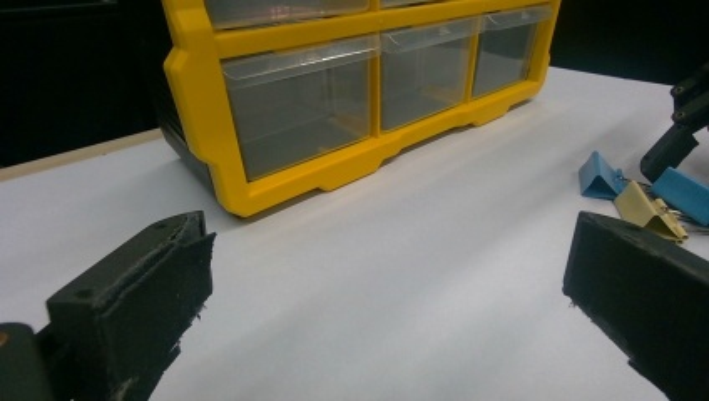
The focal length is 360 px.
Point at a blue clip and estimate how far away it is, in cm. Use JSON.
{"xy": [601, 179], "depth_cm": 26.2}
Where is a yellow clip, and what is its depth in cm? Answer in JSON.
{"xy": [642, 213], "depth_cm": 22.7}
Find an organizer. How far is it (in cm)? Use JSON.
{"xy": [316, 84], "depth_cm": 24.9}
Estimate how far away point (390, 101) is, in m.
0.300
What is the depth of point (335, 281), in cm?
21.0
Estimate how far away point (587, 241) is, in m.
0.075
